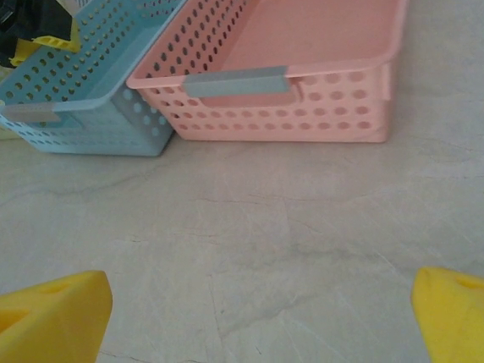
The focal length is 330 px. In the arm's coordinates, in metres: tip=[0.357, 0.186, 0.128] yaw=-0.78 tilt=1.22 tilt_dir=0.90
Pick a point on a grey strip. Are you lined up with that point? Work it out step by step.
Grey strip: pixel (269, 79)
Going straight down, the gripper lands: below the image
Gap right in the image ~ -0.001 m
Gap up in the image ~ 0.141 m
Image right, in the arm's axes = (cos(yaw), sin(yaw)) = (cos(-0.78), sin(-0.78)) = (0.711, -0.703)
Image up, in the arm's axes = (-sin(yaw), cos(yaw)) = (0.703, 0.711)
Move = gap right * image right + gap up * image up = -0.001 * (0.711, -0.703) + 0.141 * (0.703, 0.711) = (0.098, 0.101) m
New position = tip + move = (0.357, 0.186) + (0.098, 0.101) = (0.455, 0.287) m
Distance to move = sqrt(0.098**2 + 0.101**2) = 0.141 m
Lined up (within 0.02 m)? 0.141 >= 0.02, so no
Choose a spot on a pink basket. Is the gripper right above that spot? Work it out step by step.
Pink basket: pixel (282, 46)
Going straight down, the gripper lands: below the image
Gap right in the image ~ -0.001 m
Gap up in the image ~ 0.311 m
Image right, in the arm's axes = (cos(yaw), sin(yaw)) = (cos(-0.78), sin(-0.78)) = (0.711, -0.703)
Image up, in the arm's axes = (-sin(yaw), cos(yaw)) = (0.703, 0.711)
Move = gap right * image right + gap up * image up = -0.001 * (0.711, -0.703) + 0.311 * (0.703, 0.711) = (0.218, 0.222) m
New position = tip + move = (0.357, 0.186) + (0.218, 0.222) = (0.575, 0.408) m
Distance to move = sqrt(0.218**2 + 0.222**2) = 0.311 m
Lined up (within 0.02 m)? 0.311 >= 0.02, so no
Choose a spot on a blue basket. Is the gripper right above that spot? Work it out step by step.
Blue basket: pixel (45, 91)
Going straight down, the gripper lands: below the image
Gap right in the image ~ -0.284 m
Gap up in the image ~ 0.294 m
Image right, in the arm's axes = (cos(yaw), sin(yaw)) = (cos(-0.78), sin(-0.78)) = (0.711, -0.703)
Image up, in the arm's axes = (-sin(yaw), cos(yaw)) = (0.703, 0.711)
Move = gap right * image right + gap up * image up = -0.284 * (0.711, -0.703) + 0.294 * (0.703, 0.711) = (0.005, 0.409) m
New position = tip + move = (0.357, 0.186) + (0.005, 0.409) = (0.362, 0.595) m
Distance to move = sqrt(0.005**2 + 0.409**2) = 0.409 m
Lined up (within 0.02 m)? 0.409 >= 0.02, so no
